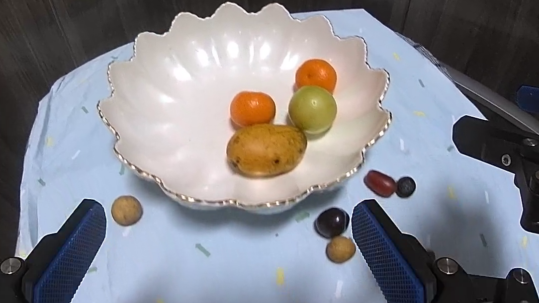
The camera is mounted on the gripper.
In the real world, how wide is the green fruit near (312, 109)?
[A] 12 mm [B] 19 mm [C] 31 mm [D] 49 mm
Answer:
[D] 49 mm
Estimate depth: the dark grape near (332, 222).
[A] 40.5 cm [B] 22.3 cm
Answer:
[B] 22.3 cm
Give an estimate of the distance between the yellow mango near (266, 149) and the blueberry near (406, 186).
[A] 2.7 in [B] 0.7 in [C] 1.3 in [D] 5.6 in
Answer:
[D] 5.6 in
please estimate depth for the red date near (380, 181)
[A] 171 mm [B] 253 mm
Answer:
[B] 253 mm
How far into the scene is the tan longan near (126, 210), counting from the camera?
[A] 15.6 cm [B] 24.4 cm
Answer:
[B] 24.4 cm
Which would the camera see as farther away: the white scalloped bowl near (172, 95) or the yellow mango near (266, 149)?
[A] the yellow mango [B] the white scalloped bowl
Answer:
[B] the white scalloped bowl
